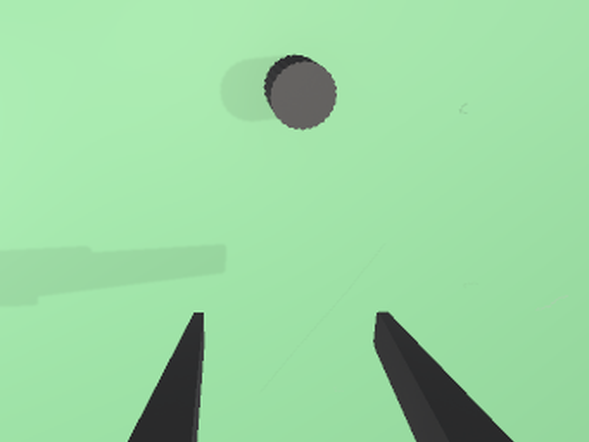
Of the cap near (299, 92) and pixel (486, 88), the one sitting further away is pixel (486, 88).
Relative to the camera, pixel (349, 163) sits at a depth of 0.19 m.
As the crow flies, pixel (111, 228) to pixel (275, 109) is 0.07 m.
